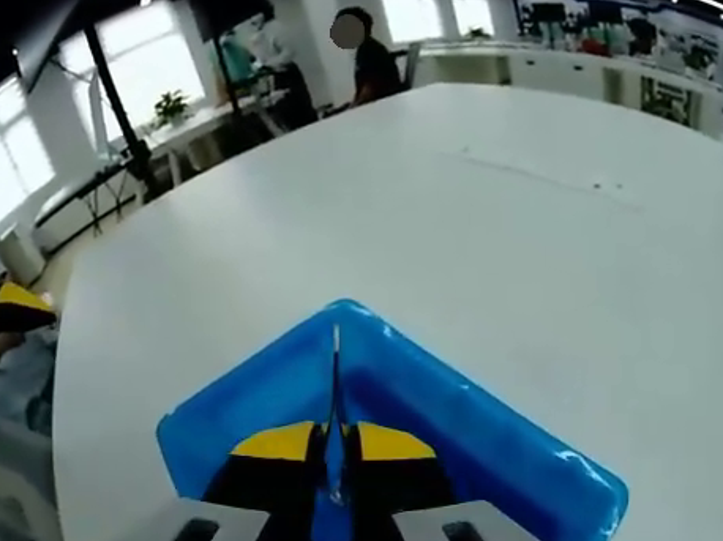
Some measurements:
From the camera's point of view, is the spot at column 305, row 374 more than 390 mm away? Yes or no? no
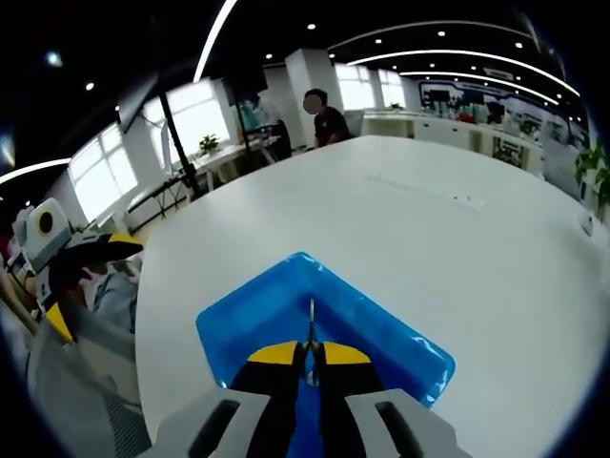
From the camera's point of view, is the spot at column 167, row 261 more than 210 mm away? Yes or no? yes
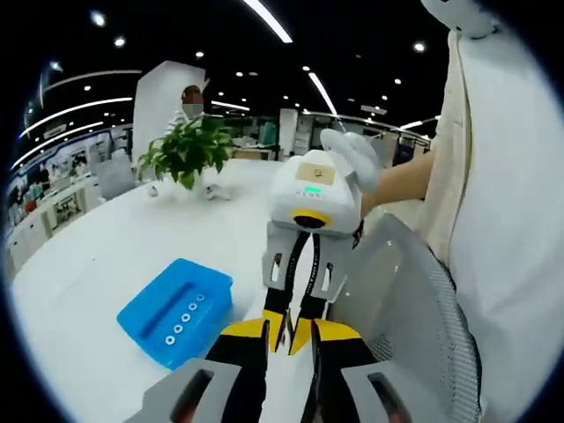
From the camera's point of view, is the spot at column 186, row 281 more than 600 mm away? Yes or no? no
